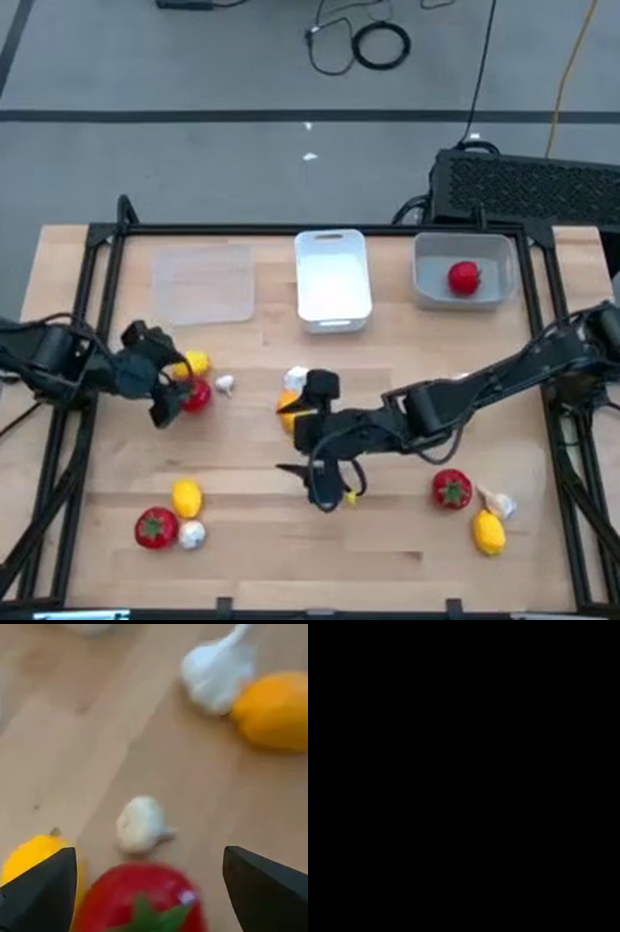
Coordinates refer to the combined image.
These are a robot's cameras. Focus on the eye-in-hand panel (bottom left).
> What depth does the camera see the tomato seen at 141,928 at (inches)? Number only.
5.7
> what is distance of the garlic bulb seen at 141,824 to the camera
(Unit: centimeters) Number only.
20.1
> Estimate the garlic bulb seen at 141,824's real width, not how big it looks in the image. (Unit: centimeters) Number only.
3.5
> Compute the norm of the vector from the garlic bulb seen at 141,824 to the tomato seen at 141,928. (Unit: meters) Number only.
0.072
